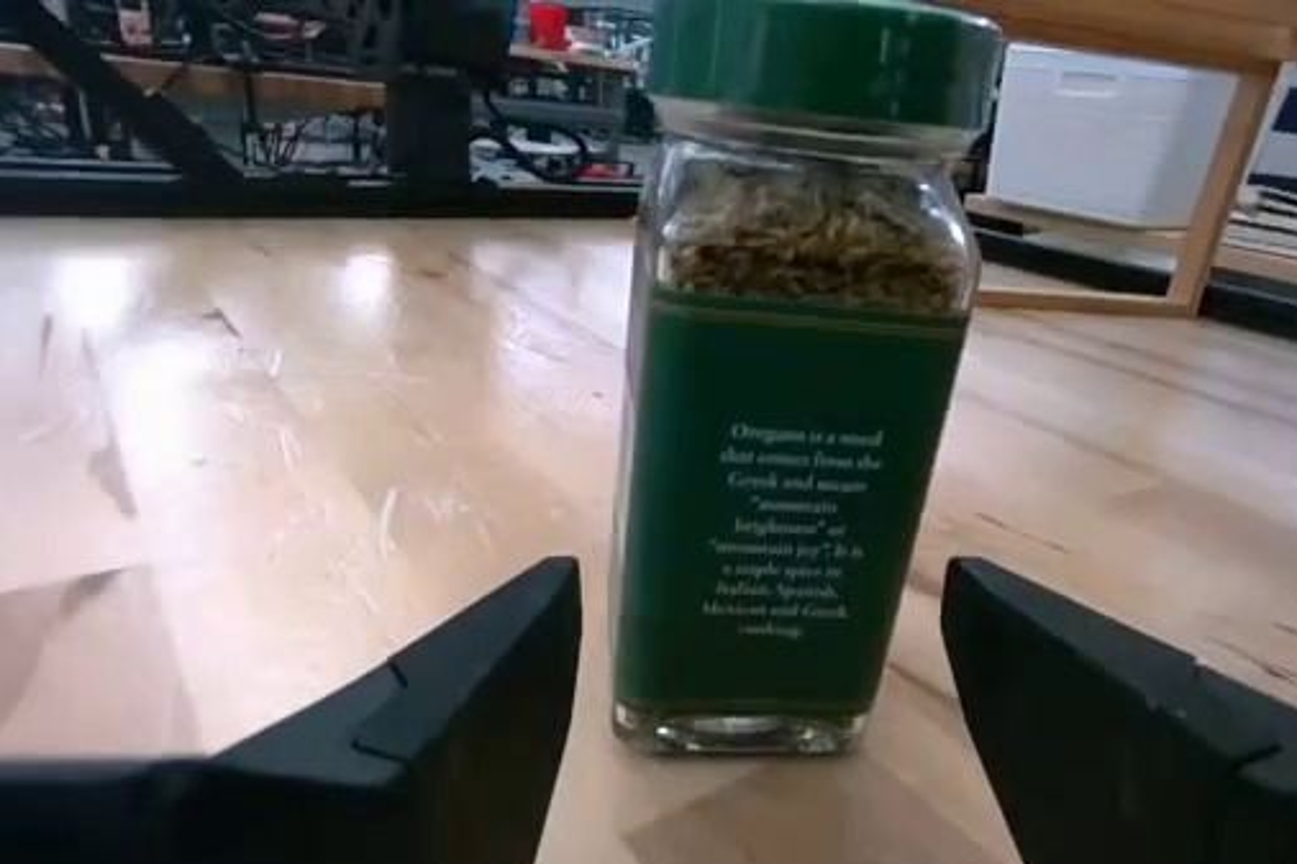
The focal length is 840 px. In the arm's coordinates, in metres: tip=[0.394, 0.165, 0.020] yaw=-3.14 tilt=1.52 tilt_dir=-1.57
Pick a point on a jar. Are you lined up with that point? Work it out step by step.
Jar: at (790, 385)
Spot straight below the gripper: (745, 803)
Gap right in the image ≈ 0.000 m
Gap up in the image ≈ 0.007 m
Image right, in the arm's axes = (cos(yaw), sin(yaw)) = (cos(-3.14), sin(-3.14)) = (-1.000, -0.002)
Image up, in the arm's axes = (-sin(yaw), cos(yaw)) = (0.002, -1.000)
Move = gap right × image right + gap up × image up = 0.000 × (-1.000, -0.002) + 0.007 × (0.002, -1.000) = (0.000, -0.007) m
Goal = tip + move = (0.394, 0.165) + (0.000, -0.007) = (0.394, 0.158) m
Length of the move = √(0.000² + (-0.007)²) = 0.007 m
Lined up (within 0.02 m)? 0.007 < 0.02, so yes
